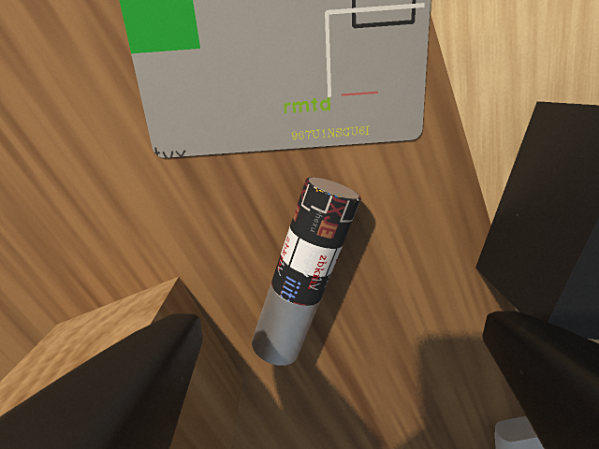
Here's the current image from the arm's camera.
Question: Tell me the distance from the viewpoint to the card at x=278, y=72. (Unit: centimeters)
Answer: 10.3 centimeters

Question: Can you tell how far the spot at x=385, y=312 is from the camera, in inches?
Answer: 5.4 inches

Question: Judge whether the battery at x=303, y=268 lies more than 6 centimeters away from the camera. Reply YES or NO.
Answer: YES

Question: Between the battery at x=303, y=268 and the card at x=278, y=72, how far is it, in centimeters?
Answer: 6.0 centimeters

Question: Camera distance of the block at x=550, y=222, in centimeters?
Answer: 9.7 centimeters

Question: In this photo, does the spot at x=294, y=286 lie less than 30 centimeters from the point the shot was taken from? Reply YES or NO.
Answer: YES

